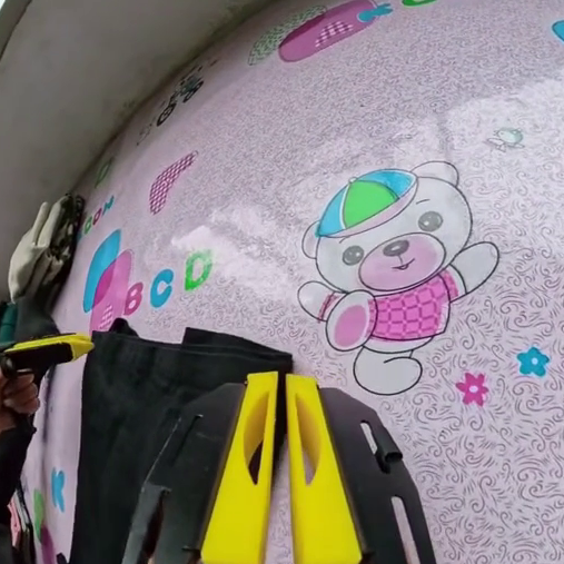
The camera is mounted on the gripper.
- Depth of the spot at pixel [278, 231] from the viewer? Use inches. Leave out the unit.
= 10.6
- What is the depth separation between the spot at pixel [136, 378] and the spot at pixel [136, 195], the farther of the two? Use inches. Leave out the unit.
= 9.1
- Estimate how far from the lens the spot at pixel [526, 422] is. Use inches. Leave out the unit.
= 4.5
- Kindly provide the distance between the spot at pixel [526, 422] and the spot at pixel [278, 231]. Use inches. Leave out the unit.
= 8.8
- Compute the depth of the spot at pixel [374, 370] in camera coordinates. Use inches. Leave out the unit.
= 6.9
